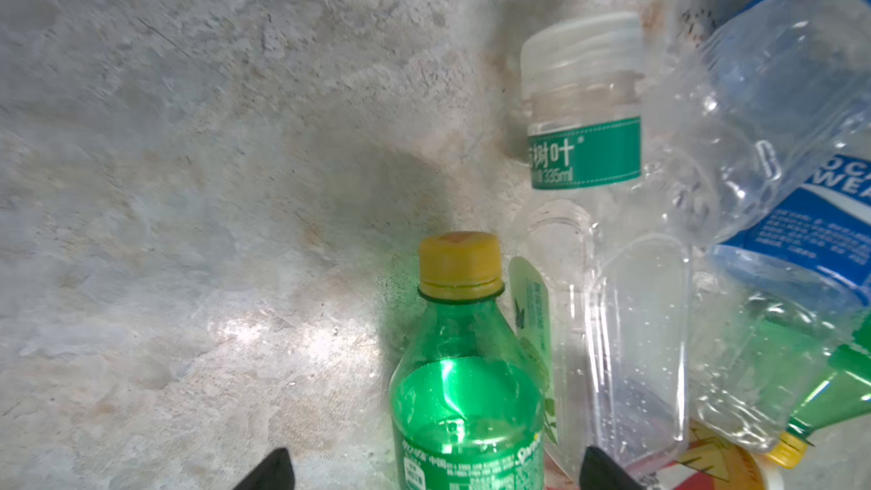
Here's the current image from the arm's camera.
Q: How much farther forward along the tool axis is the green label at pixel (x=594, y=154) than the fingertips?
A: 57 mm
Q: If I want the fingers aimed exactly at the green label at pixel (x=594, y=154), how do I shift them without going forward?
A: right: 54 mm, up: 66 mm
